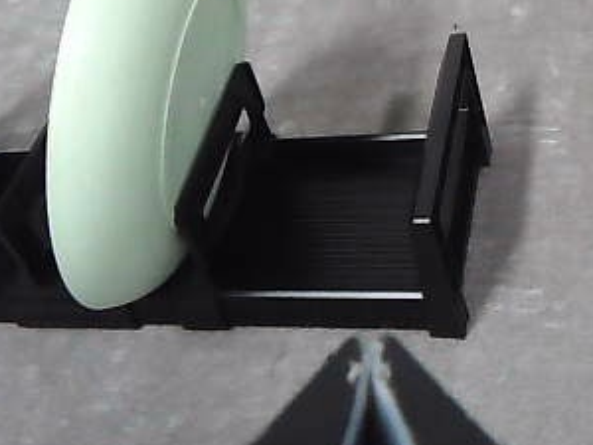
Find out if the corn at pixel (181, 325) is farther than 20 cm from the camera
I can't find the corn in this picture.
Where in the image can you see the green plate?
(141, 80)
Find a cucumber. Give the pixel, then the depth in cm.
I don't see a cucumber.
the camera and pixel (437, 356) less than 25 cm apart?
no
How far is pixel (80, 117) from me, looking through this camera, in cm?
31.3 cm
